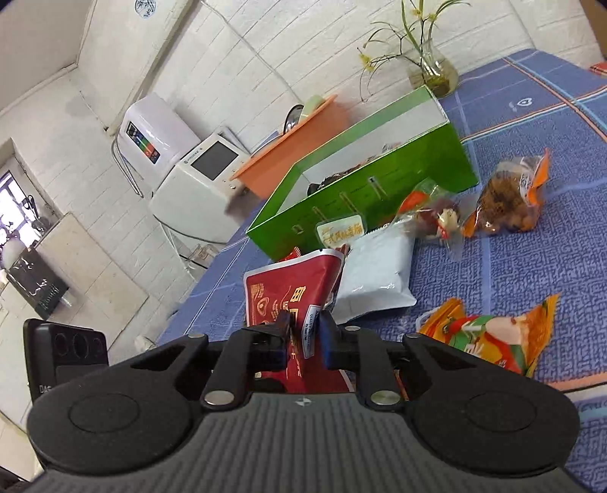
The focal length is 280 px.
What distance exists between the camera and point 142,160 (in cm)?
89.8

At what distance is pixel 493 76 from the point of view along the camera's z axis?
0.392 m

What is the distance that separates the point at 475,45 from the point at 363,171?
1.862ft

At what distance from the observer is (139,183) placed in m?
1.069

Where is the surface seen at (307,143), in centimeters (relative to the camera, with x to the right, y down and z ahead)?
(0.6, -22.2, 58.1)

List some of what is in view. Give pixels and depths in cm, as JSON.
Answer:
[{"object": "vase", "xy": [433, 72], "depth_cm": 45.5}, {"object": "orange bag", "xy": [489, 337], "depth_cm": 10.9}, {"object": "white pouch", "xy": [375, 280], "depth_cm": 20.3}]

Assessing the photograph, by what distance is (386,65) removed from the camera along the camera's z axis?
1.952ft

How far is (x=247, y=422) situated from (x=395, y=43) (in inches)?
30.05

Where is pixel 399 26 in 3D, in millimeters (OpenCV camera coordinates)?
(227, -530, 499)

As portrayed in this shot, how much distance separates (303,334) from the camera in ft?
0.409

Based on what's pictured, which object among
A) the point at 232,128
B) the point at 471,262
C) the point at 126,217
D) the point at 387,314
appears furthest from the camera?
the point at 126,217

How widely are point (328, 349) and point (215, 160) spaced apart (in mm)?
908

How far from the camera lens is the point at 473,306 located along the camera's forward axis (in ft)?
0.512

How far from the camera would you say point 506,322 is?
101 mm

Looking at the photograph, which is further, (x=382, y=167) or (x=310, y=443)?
(x=382, y=167)

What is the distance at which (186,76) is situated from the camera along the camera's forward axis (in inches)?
32.10

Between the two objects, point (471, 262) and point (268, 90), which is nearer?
point (471, 262)

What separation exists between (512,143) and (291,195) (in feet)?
1.133
